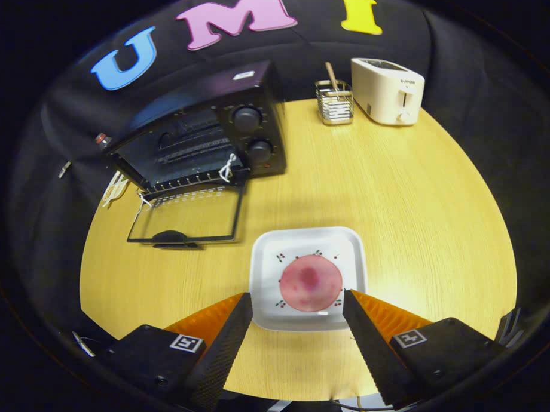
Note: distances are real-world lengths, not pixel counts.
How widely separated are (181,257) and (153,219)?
0.536 feet

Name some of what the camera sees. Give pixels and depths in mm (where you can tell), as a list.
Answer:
- small bottle (101, 138)
- cream pop-up toaster (388, 91): 278 mm
- wire holder (334, 103)
- black toaster oven (208, 135)
- white square plate (268, 255): 281 mm
- round wooden table (418, 219): 239 mm

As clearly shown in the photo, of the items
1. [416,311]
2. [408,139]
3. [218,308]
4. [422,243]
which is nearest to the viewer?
[218,308]

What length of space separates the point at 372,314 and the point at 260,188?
310 millimetres

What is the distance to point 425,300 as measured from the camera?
17.1 cm

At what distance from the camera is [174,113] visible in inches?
8.71

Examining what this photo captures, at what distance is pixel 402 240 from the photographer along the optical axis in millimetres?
232

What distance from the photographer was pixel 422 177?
0.895 ft

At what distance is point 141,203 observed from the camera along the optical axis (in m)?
0.463

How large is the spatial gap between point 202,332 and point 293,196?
283 millimetres

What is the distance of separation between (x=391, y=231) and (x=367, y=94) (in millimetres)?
368

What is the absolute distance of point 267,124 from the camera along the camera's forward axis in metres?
0.253

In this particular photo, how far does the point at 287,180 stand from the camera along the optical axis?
0.357 meters

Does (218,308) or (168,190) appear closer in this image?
(218,308)

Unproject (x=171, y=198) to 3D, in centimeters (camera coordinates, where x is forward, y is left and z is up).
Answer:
(42.8, 25.7, 2.2)

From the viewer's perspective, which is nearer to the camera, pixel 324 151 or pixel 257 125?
pixel 257 125

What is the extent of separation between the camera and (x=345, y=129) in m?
0.396

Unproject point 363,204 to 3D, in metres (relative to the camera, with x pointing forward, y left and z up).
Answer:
(0.285, -0.140, 0.003)
